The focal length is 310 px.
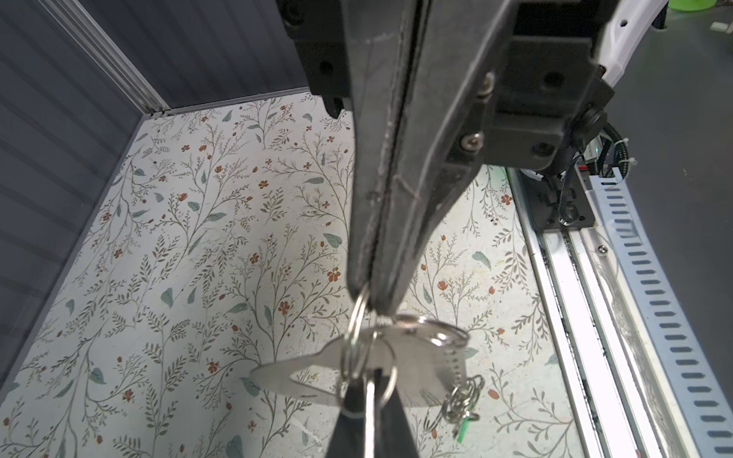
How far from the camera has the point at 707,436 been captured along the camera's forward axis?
28.3 cm

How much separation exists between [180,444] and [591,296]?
0.49 metres

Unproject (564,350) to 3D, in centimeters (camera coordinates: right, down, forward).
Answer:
(20.9, 11.9, 33.4)

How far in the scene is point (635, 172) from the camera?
407 millimetres

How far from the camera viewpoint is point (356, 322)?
0.07 m

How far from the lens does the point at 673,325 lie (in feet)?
1.06

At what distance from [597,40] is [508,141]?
1.48 inches

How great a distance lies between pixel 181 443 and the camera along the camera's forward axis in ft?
1.21

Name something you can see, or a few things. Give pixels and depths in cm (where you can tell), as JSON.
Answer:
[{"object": "keyring", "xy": [356, 324]}, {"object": "green tag", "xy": [464, 425], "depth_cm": 31.8}]

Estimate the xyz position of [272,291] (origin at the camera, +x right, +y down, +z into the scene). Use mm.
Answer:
(-128, 78, 433)

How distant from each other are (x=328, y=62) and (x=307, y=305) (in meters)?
0.34

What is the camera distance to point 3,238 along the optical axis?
0.48m

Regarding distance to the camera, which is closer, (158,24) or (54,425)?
(54,425)

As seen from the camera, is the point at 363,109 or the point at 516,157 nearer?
the point at 363,109

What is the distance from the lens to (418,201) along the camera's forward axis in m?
0.07

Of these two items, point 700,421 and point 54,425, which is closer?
point 700,421

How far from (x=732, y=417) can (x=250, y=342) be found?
49.1 centimetres

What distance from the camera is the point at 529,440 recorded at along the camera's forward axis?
1.006ft
